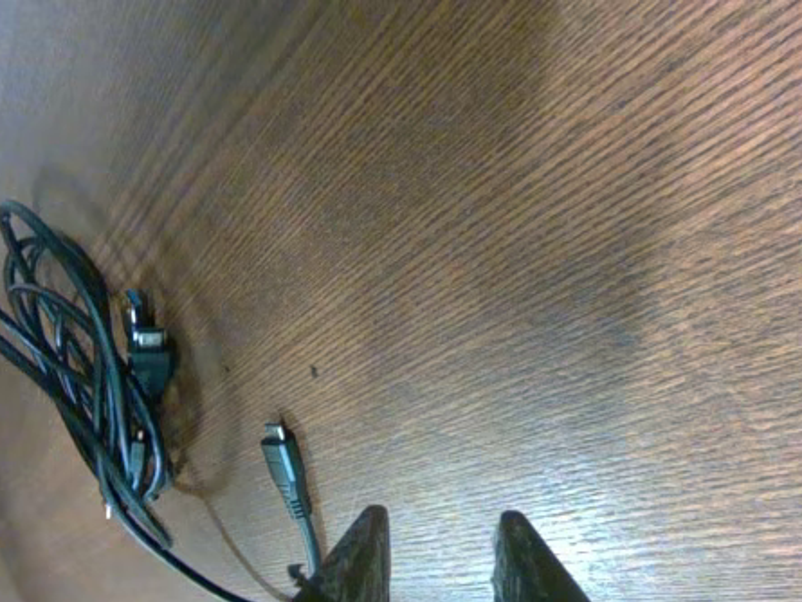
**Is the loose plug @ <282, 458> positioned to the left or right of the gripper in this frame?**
left

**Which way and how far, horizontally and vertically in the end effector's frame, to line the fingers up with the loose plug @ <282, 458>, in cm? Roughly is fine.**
left by 7 and down by 9

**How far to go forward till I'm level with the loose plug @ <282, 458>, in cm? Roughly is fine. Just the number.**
13

